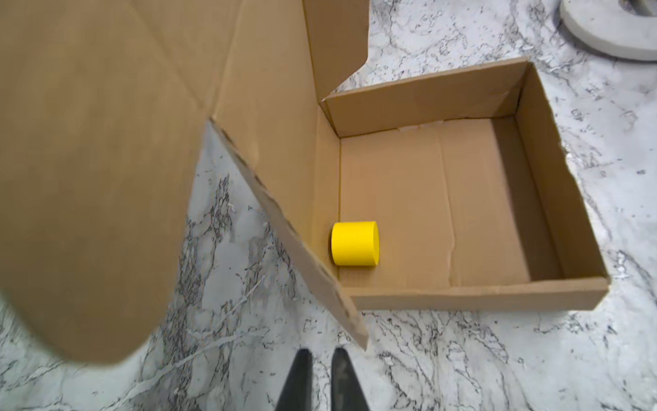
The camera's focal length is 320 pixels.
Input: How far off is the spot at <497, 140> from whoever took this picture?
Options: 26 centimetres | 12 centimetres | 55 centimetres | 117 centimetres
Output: 26 centimetres
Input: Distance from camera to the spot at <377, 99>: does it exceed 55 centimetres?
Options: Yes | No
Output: No
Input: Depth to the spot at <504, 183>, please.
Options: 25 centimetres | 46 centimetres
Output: 25 centimetres
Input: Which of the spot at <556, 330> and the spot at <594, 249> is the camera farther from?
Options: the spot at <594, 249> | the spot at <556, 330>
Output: the spot at <556, 330>
